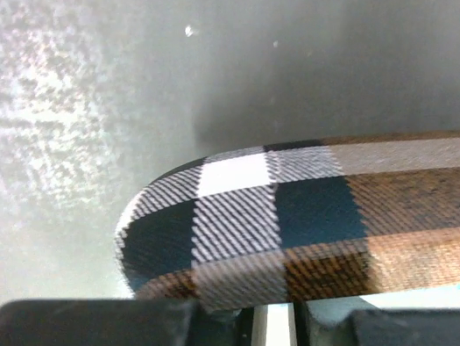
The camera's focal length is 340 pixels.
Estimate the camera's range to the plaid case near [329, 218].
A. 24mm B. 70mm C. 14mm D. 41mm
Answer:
B
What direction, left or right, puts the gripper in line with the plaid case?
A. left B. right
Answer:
B
